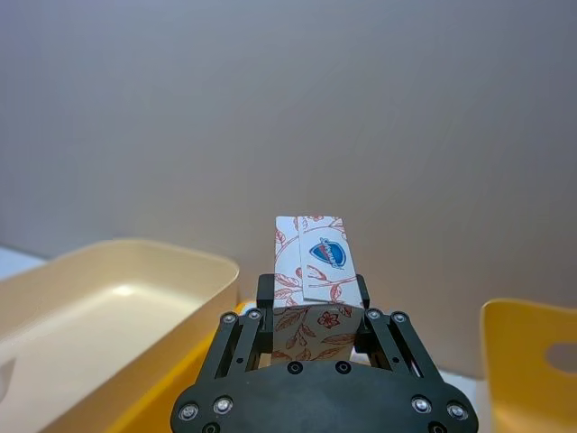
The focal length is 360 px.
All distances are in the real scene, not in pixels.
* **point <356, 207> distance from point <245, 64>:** 20.3 cm
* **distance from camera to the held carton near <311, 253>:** 15.5 cm
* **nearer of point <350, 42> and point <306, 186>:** point <350, 42>
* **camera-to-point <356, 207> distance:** 39.1 cm
